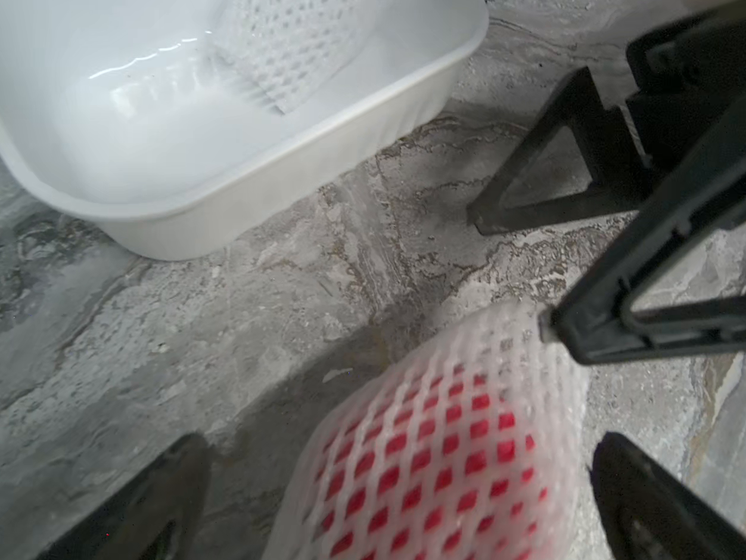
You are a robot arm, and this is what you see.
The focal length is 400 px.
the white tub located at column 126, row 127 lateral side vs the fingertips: Left.
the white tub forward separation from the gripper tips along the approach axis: 16.9 centimetres.
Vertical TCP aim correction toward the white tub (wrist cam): Up.
